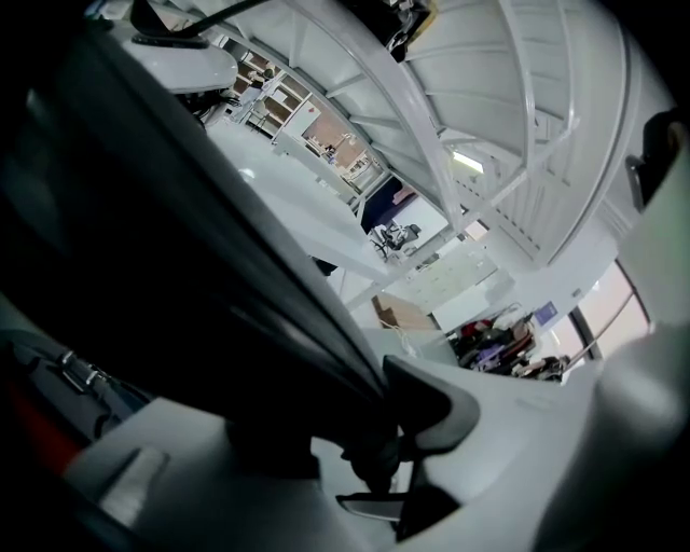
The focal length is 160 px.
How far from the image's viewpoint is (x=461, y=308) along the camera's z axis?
2.680 metres

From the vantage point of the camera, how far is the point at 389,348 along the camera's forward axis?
3.371 feet

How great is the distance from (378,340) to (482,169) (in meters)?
3.118

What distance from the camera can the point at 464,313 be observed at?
2.628m

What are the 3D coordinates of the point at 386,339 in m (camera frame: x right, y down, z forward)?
(0.255, 0.450, 1.076)

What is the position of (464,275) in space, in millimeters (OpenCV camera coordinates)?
(2291, 11, 2871)

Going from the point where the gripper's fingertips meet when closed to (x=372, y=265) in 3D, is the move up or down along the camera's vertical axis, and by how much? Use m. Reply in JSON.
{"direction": "up", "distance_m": 0.087}

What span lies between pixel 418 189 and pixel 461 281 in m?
2.948

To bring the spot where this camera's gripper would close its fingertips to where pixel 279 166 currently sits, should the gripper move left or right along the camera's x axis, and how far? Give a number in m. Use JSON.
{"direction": "left", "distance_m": 0.294}

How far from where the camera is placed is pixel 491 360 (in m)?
2.133

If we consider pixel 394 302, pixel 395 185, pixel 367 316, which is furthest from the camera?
pixel 394 302

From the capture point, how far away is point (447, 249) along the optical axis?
3889 mm

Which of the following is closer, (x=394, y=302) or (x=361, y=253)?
(x=361, y=253)

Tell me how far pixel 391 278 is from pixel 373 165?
4.104 ft

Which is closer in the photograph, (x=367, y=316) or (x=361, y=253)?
(x=361, y=253)

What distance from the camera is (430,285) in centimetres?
326.2

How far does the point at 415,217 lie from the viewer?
167.76 inches

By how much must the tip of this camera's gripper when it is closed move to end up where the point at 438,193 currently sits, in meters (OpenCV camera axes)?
(0.246, -0.288, 0.295)

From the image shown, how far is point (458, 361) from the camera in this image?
2368 mm

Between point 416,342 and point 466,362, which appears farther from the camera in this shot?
point 466,362

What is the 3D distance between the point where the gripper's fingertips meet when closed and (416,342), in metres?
1.641

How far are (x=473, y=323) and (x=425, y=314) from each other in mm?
967

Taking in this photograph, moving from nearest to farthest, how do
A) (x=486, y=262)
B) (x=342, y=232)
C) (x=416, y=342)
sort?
(x=342, y=232) < (x=416, y=342) < (x=486, y=262)

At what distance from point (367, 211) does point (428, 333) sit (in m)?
1.777

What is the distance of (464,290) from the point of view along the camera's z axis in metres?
2.778

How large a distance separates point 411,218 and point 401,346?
4080 millimetres

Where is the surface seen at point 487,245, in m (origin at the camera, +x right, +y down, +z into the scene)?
(3.086, -0.666, 2.964)
